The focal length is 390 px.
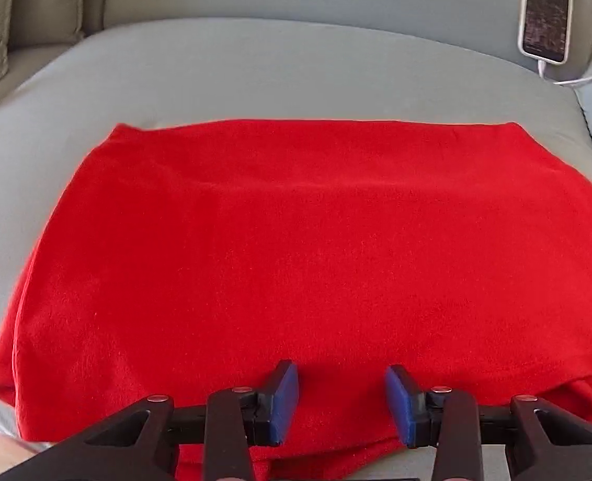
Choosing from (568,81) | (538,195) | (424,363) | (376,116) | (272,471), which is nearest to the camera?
(272,471)

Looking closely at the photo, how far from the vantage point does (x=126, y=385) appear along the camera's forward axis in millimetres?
136

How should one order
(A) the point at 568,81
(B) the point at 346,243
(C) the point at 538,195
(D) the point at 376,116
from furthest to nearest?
(A) the point at 568,81
(D) the point at 376,116
(C) the point at 538,195
(B) the point at 346,243

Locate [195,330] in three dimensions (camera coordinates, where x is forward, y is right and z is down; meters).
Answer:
(0.159, -0.044, 0.037)

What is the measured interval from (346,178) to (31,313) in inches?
7.51

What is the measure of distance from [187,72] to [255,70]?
77 millimetres

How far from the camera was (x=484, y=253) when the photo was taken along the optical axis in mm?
191

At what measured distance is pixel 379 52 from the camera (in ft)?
1.46

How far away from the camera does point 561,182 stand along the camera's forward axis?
252 millimetres

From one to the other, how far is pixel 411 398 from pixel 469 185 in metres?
0.18

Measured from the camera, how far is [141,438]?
7.0 cm

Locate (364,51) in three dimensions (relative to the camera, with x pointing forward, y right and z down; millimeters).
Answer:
(443, 78, -240)

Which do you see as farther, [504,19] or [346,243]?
[504,19]

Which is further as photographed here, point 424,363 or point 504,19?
point 504,19

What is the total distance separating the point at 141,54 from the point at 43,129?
18.1cm

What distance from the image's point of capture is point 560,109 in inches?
15.78

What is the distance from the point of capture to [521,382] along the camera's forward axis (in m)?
0.14

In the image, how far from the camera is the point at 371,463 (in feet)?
0.44

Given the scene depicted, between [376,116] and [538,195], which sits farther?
[376,116]

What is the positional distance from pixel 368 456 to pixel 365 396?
24mm

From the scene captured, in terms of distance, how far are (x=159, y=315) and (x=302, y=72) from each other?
1.045 ft

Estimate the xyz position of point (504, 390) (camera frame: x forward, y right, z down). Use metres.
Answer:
(0.137, 0.087, 0.062)

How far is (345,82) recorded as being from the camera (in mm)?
378
